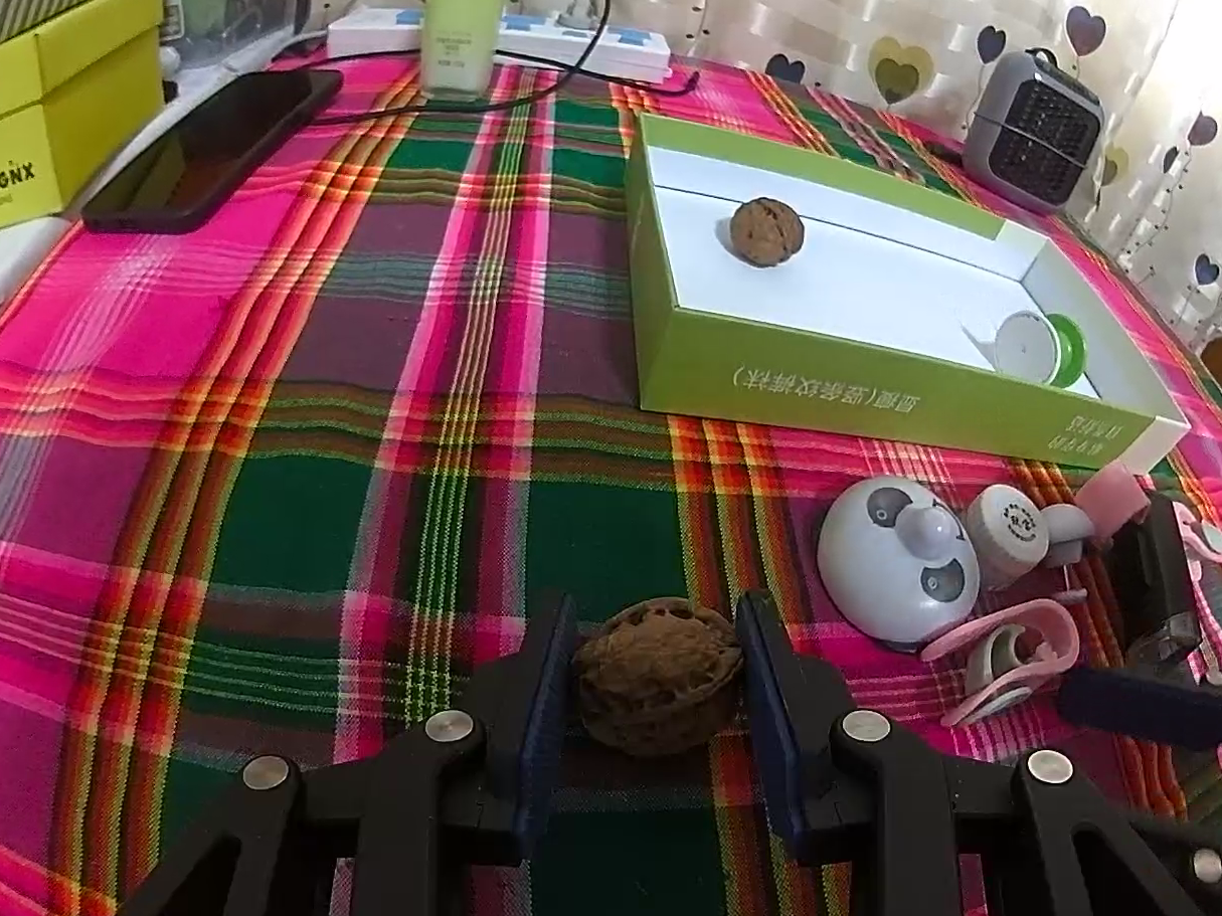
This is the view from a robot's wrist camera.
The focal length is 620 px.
Query: I'd like to know the distance between the white-and-green spool seen at x=1038, y=348 and the shallow green box seen at x=856, y=383. (in meters)
Result: Approx. 0.107m.
Query: how far away is the white-and-green spool from the camera in this shot
(in meters)
Result: Approx. 0.208m.
Query: Could you tell me the width of the walnut? (in meters)
Result: Approx. 0.029m.
